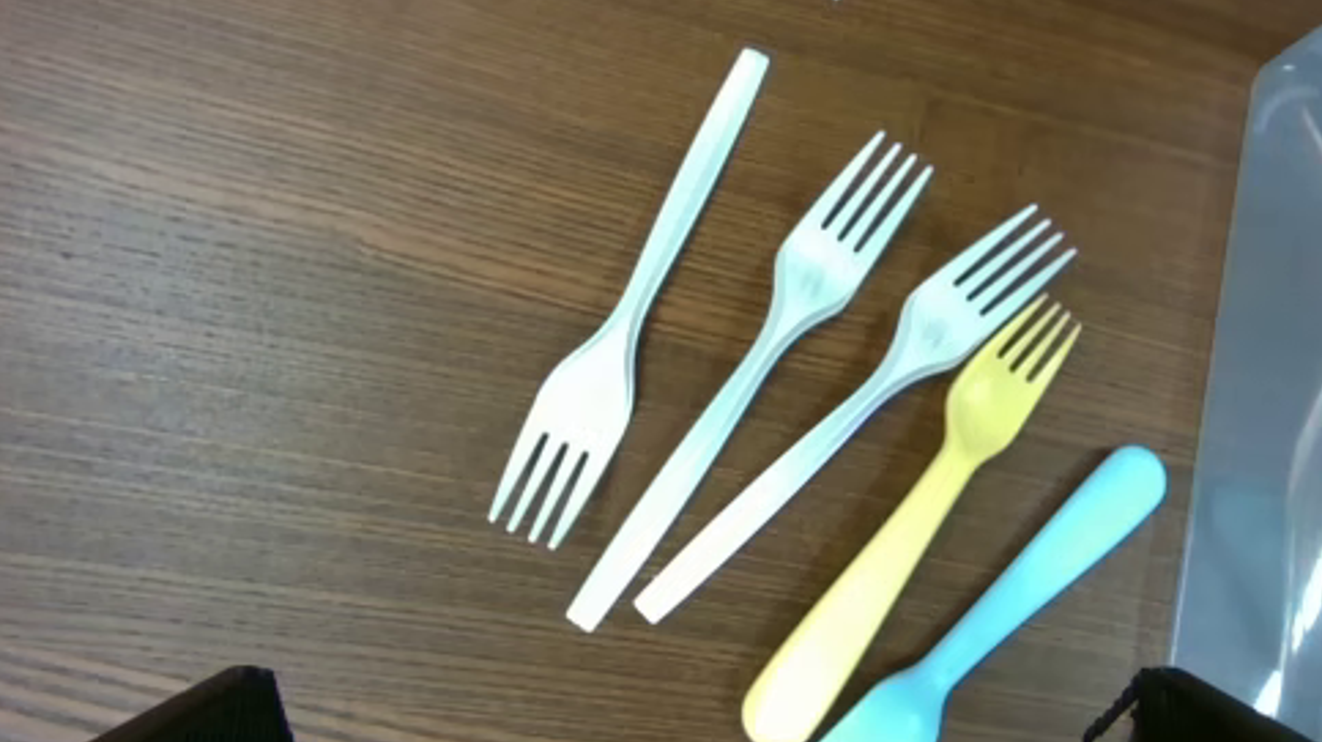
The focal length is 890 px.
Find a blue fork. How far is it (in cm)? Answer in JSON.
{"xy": [879, 740], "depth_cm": 24.9}
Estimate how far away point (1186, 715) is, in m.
0.09
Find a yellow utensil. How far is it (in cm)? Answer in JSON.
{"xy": [1005, 376], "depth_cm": 27.8}
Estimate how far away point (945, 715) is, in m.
0.26
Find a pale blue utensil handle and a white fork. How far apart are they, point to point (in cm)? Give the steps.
Pale blue utensil handle: pixel (1115, 499), depth ≈ 27.6 cm
White fork: pixel (830, 253), depth ≈ 27.4 cm
Difference across the image ≈ 11.7 cm
Depth difference = 27.6 - 27.4 = 0.2 cm
Straight-line distance = √(difference across the image² + depth difference²) = √(11.7² + 0.2²) = 11.7 cm
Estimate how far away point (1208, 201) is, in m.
0.31
